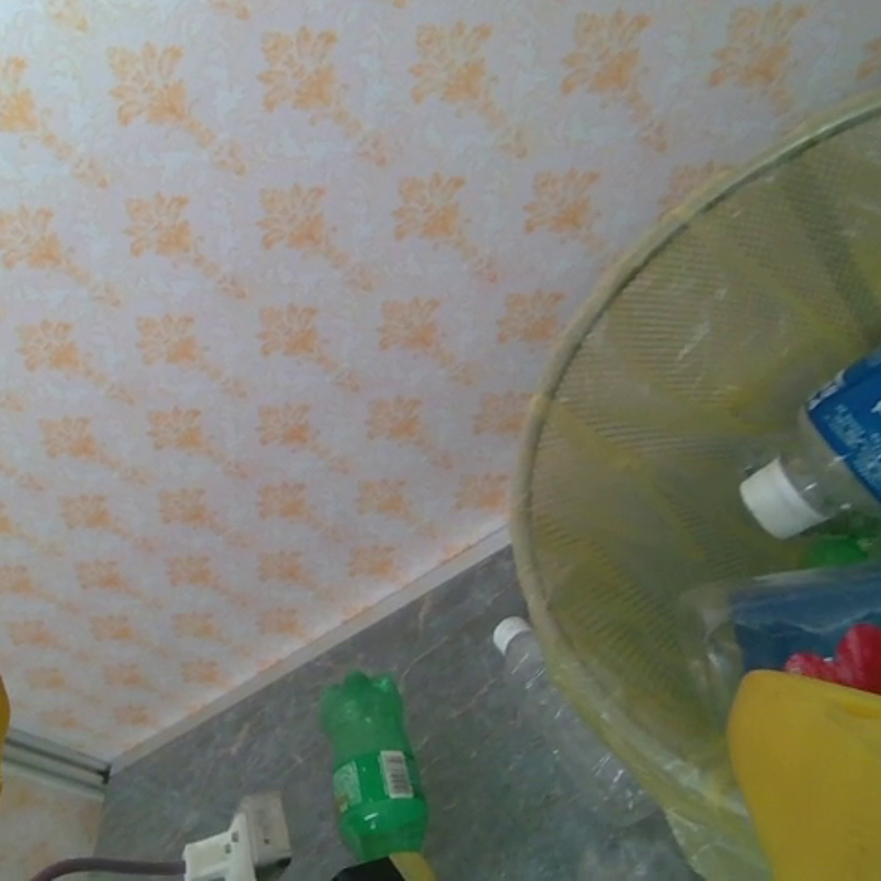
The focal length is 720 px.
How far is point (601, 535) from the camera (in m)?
0.292
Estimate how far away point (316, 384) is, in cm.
59.4
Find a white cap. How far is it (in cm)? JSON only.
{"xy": [784, 512], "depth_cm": 29.6}
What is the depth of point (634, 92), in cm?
45.4
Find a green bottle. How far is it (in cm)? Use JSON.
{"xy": [375, 769], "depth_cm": 49.2}
